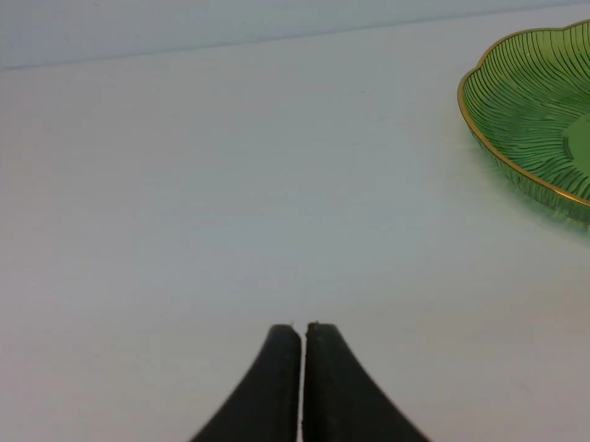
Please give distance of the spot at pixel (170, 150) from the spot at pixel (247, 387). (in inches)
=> 16.0 in.
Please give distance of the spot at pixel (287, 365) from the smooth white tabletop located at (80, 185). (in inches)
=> 15.5 in.
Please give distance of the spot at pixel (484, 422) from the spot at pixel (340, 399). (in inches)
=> 8.6 in.
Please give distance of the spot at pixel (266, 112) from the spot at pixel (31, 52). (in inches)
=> 11.5 in.
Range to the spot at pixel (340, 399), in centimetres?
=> 8.4 cm.
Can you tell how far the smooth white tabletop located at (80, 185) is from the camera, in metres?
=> 0.446 m.
